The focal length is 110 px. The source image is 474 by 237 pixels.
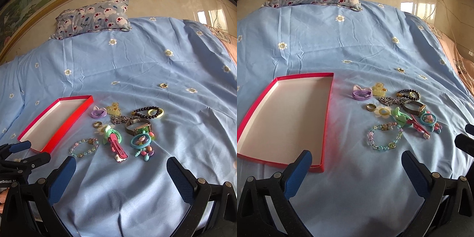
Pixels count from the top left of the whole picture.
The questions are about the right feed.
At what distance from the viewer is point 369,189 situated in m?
0.128

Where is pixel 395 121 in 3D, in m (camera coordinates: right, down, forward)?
(0.083, 0.006, 0.223)

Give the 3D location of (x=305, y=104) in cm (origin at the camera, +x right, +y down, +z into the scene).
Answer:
(-12.0, -3.4, 25.3)

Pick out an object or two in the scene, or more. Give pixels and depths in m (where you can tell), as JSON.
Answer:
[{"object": "small gold ring", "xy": [400, 69]}, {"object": "orange blanket", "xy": [471, 76]}, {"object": "watch", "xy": [413, 107], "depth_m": 0.260}, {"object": "shallow red box", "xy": [327, 101]}, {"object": "black bead bracelet", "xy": [407, 93]}, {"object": "silver chain", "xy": [389, 101]}]

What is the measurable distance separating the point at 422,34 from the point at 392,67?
441mm

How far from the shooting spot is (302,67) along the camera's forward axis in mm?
390

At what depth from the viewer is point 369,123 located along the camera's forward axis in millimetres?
217

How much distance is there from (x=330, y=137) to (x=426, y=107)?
0.256 meters

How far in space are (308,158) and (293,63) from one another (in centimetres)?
48.8

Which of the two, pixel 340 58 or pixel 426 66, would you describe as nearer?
pixel 340 58

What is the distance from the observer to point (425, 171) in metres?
0.067

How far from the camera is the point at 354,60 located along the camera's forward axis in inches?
17.62

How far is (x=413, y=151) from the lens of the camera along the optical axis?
162 mm

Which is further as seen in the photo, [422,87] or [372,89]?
[422,87]

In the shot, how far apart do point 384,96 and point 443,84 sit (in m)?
0.432

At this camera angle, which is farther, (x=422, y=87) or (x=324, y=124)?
(x=422, y=87)

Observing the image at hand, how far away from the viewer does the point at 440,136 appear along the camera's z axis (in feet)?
0.624

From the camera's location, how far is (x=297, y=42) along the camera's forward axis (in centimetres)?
39.1
